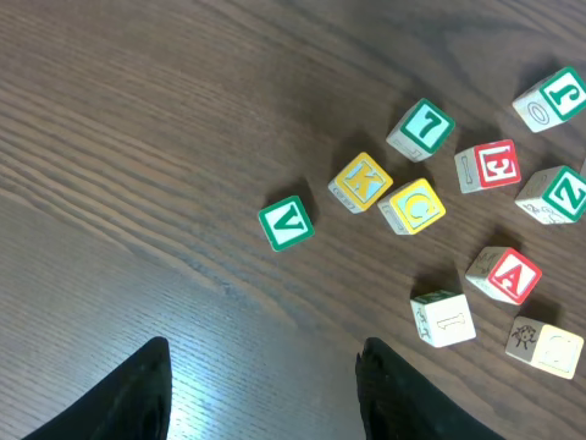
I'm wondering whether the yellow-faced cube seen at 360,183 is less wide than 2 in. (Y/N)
Y
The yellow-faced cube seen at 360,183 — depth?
27.1 cm
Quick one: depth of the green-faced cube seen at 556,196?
27.1 cm
